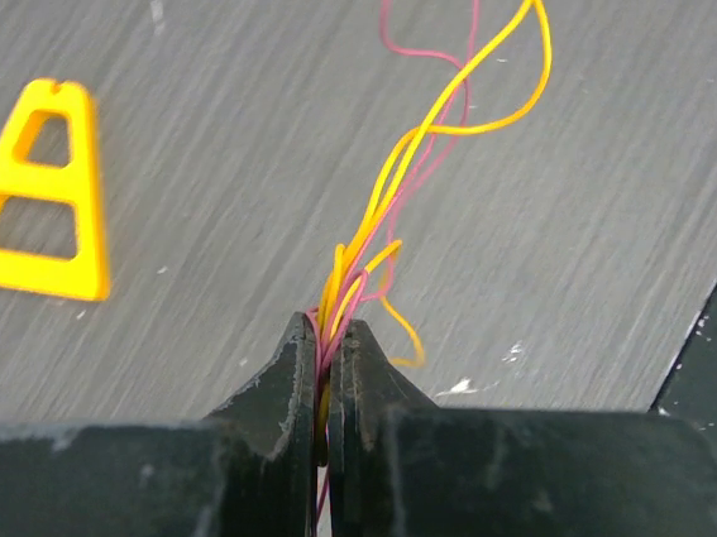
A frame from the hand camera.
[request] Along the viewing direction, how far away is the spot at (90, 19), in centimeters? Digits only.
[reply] 33.5
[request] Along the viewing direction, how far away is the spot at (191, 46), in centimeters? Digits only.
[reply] 33.4
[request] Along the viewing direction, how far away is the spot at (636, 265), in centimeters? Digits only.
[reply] 32.4
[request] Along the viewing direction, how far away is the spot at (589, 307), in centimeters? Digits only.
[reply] 32.2
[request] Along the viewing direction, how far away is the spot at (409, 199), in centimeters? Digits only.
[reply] 32.7
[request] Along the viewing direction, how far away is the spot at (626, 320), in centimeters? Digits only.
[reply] 32.1
